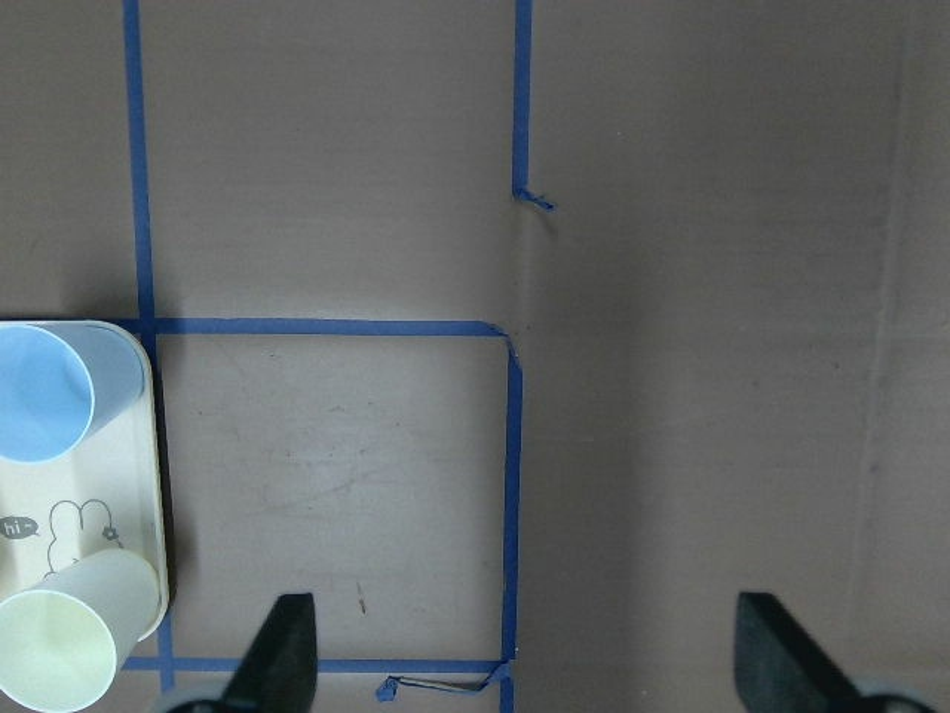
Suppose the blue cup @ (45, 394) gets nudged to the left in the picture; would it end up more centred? No
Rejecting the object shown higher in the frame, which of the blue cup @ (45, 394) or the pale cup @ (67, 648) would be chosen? The pale cup
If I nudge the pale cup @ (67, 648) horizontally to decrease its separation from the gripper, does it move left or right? Right
